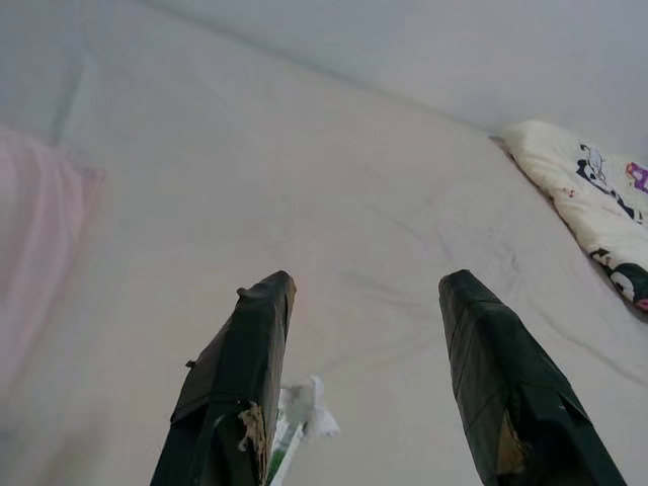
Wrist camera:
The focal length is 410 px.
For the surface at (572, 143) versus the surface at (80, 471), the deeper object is the surface at (572, 143).
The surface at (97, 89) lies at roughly 51.1 cm from the camera.
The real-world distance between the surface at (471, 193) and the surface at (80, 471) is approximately 71.3 cm.
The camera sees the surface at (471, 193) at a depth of 77.1 cm.
